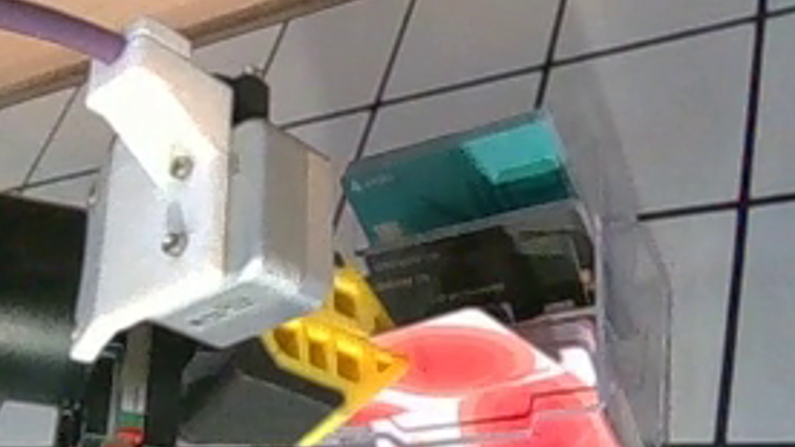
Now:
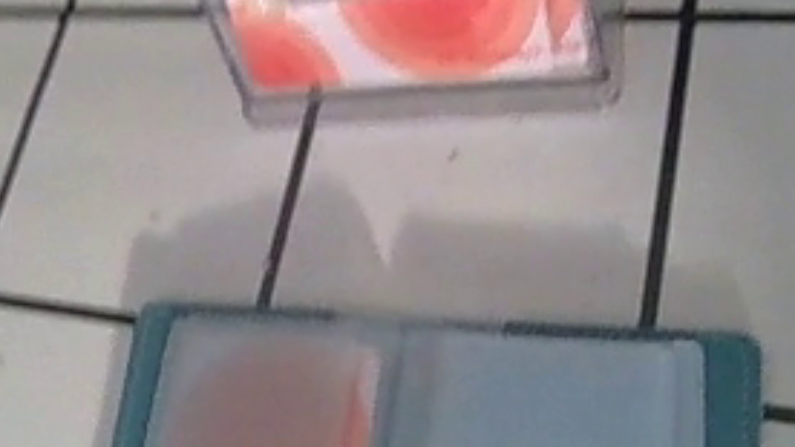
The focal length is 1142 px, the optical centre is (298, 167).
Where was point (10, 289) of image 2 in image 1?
out of view
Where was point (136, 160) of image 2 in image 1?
out of view
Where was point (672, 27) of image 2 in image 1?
out of view
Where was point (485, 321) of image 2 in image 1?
out of view
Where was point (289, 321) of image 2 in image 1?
out of view
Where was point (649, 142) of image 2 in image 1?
out of view
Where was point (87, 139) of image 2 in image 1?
out of view
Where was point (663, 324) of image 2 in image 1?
out of view
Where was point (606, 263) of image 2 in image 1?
out of view
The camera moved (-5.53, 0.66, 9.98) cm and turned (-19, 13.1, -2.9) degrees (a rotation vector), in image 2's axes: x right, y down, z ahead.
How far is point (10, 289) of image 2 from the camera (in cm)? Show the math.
In image 1: out of view, so can't triangulate
Depth by eye ≈ 34.1 cm
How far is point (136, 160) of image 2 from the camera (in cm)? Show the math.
In image 1: out of view, so can't triangulate
Depth by eye ≈ 34.4 cm
